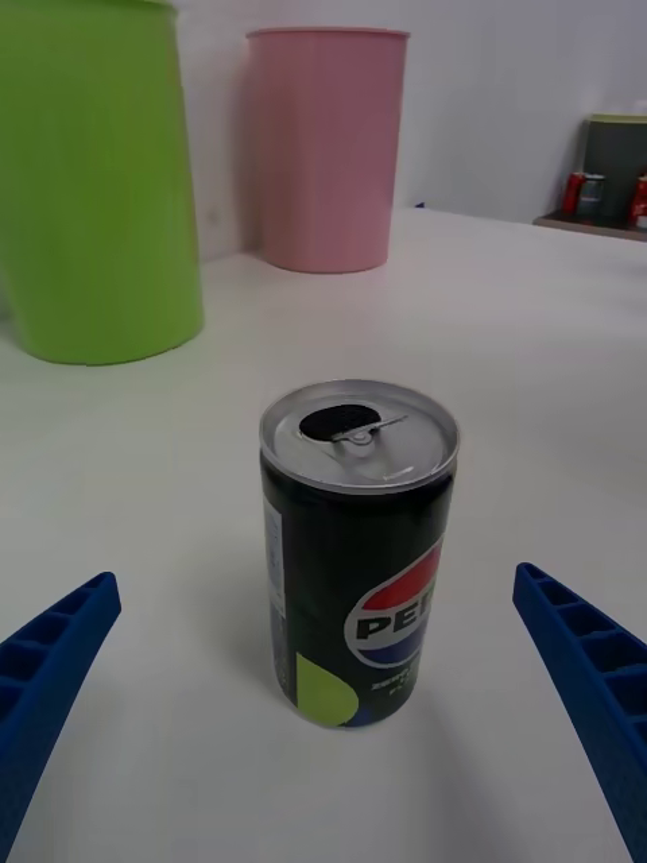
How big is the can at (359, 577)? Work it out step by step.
Actual size ~ 11.0 cm
Edges: (359, 380), (359, 724)
Size in the image = 724 - 380 = 344 px
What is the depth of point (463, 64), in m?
0.853
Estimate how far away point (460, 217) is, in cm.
82.5
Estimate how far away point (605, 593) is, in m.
0.216
